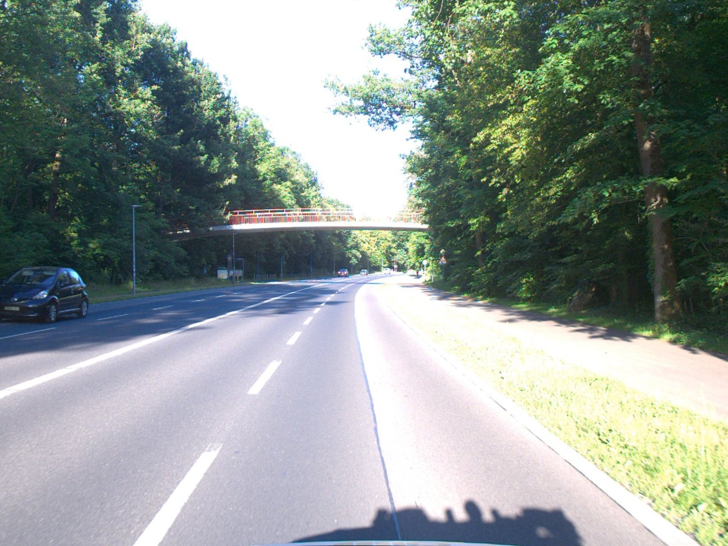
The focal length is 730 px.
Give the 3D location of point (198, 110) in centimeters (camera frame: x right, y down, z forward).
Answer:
(-1418, -1329, 6269)

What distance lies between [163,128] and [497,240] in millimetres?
35449

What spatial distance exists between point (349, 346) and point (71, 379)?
603cm

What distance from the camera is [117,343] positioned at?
14265 mm

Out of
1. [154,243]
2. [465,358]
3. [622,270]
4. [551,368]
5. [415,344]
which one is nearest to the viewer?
[551,368]

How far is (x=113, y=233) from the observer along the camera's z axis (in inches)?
1945

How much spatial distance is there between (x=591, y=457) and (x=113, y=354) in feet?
29.0

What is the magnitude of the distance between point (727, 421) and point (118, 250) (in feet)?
156

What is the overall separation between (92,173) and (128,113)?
719cm

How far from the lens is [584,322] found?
20.7 metres

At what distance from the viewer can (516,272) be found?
1400 inches

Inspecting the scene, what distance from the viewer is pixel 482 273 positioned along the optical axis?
40.3 m

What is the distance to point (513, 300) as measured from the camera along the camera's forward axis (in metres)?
32.9

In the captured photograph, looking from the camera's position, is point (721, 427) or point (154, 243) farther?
point (154, 243)

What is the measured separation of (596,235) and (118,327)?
55.7 ft

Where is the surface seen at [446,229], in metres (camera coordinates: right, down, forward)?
(5.11, -2.62, 45.79)

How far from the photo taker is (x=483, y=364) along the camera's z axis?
38.9 ft

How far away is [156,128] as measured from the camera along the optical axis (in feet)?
192

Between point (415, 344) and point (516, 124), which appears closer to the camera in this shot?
point (415, 344)

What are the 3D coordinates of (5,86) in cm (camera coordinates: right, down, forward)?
(-1118, -556, 2272)

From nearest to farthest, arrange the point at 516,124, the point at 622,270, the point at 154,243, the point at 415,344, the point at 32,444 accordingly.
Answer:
the point at 32,444 < the point at 415,344 < the point at 516,124 < the point at 622,270 < the point at 154,243

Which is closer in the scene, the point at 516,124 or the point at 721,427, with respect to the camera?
the point at 721,427

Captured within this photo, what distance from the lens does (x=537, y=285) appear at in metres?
32.3
